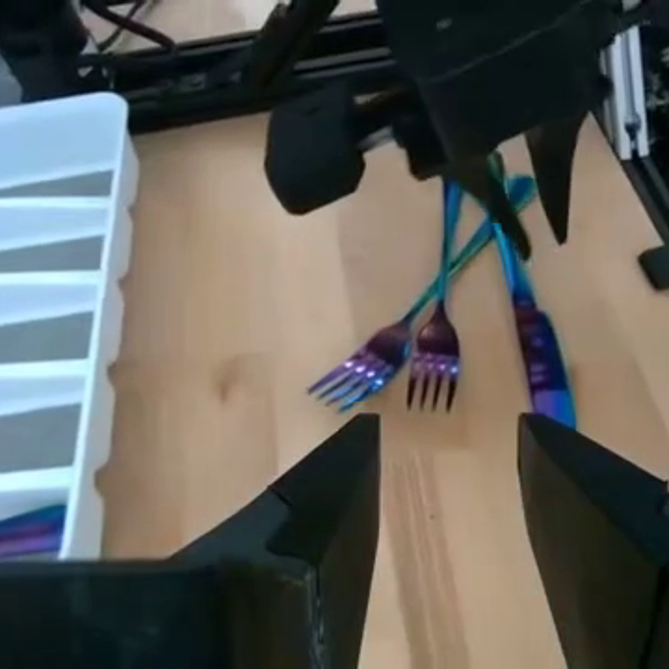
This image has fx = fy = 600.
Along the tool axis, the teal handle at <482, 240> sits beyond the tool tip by 26 cm.
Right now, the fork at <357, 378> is 21 cm from the gripper tips.
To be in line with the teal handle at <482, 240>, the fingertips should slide 4 cm to the right.
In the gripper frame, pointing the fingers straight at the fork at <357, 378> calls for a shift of 3 cm to the left and 7 cm down.
